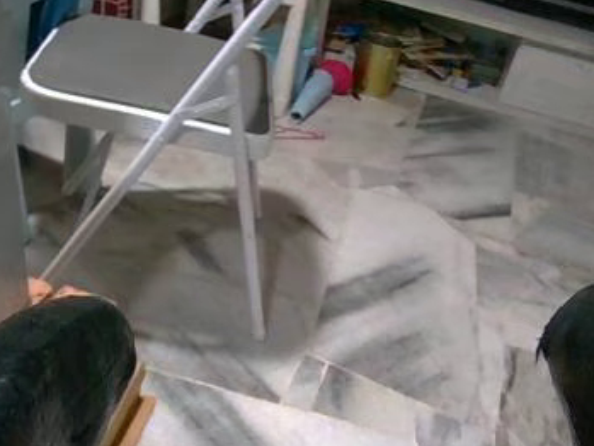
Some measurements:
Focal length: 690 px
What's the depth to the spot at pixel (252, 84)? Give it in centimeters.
113.6 centimeters
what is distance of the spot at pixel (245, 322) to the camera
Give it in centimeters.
123.0 centimeters
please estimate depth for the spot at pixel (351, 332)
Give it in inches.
49.5 inches
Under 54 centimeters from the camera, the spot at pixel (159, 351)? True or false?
false
